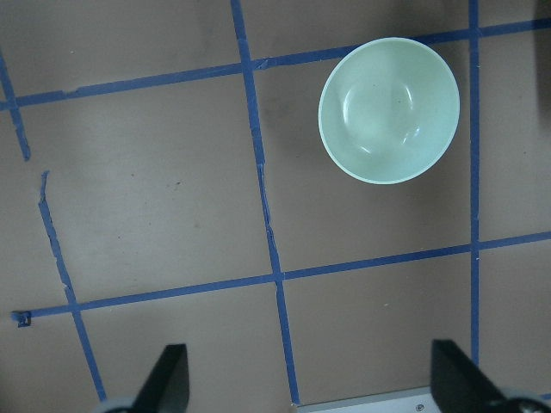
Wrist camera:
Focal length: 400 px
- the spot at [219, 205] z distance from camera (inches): 18
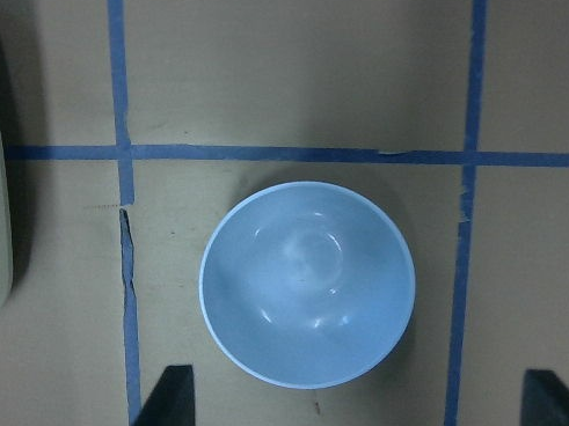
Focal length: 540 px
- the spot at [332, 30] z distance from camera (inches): 14
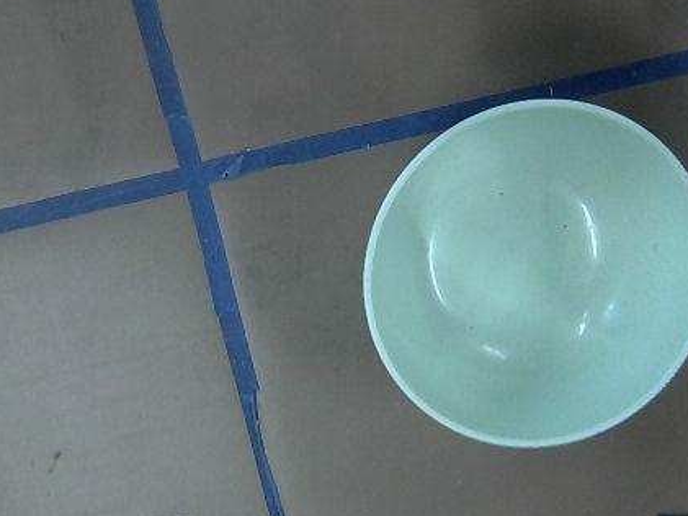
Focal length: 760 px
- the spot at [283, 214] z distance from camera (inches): 13
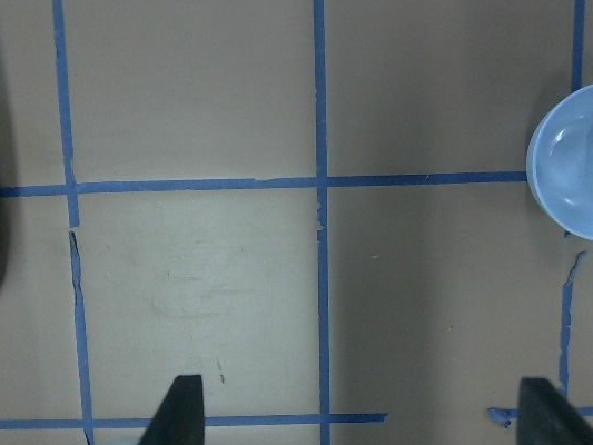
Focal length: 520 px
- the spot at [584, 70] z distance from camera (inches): 19
